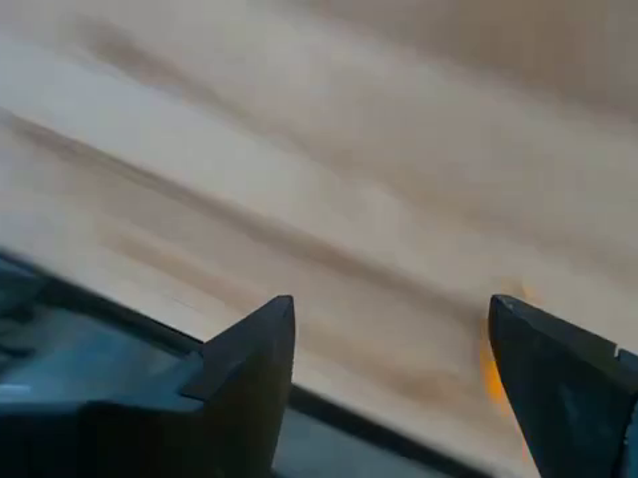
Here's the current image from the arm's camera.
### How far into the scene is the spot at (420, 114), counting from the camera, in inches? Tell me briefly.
The depth of the spot at (420, 114) is 6.9 inches.

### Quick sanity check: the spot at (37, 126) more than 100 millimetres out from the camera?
Yes.

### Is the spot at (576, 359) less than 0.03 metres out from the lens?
No.

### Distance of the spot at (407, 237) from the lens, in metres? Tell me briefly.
The distance between the lens and the spot at (407, 237) is 0.199 metres.

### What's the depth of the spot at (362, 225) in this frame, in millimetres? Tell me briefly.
Measured from the camera, the spot at (362, 225) is 205 millimetres away.

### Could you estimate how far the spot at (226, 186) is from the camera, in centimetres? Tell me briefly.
In this image, the depth of the spot at (226, 186) is roughly 22.4 centimetres.

